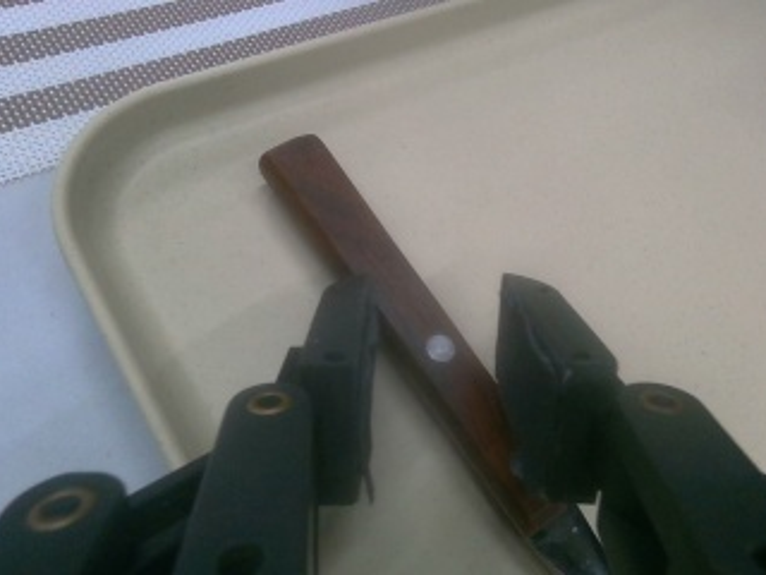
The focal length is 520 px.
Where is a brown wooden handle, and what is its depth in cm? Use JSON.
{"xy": [302, 173], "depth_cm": 11.9}
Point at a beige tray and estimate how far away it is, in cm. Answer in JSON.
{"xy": [625, 149], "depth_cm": 15.8}
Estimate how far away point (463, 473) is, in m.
0.10
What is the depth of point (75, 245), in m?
0.10
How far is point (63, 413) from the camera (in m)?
0.10
